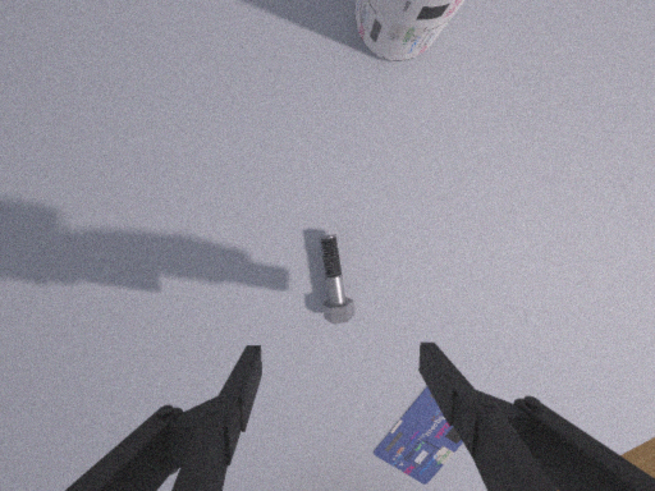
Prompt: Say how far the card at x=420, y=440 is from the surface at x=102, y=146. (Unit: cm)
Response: 31.1 centimetres

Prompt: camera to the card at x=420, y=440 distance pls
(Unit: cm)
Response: 24.0 centimetres

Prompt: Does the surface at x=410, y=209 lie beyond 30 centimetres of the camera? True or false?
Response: false

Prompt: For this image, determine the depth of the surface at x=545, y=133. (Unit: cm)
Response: 20.0 centimetres

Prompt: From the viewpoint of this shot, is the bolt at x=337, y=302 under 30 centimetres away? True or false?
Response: true

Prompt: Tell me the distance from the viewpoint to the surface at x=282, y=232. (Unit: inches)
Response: 8.2 inches

